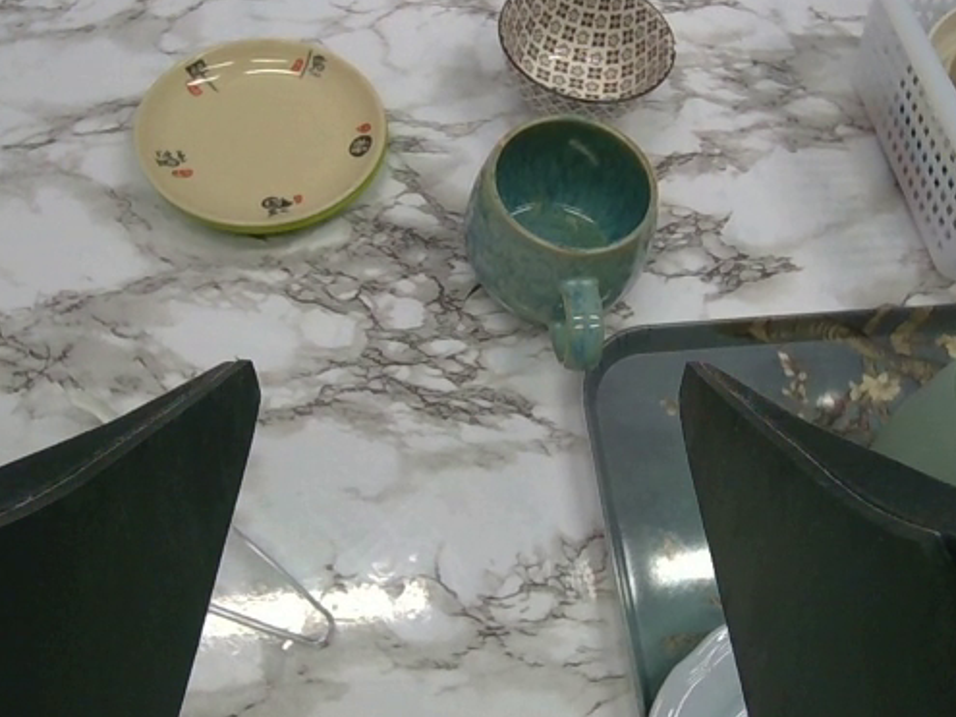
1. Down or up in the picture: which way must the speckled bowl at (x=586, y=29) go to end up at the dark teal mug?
down
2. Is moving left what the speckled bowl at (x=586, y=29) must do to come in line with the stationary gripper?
yep
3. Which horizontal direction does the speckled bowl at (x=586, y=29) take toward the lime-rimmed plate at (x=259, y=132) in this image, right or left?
left
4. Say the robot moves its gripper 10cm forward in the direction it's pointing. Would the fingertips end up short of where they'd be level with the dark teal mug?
yep
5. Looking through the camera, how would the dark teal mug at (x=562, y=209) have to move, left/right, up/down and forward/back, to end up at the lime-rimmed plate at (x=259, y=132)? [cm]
left 19, then up 5, then forward 1
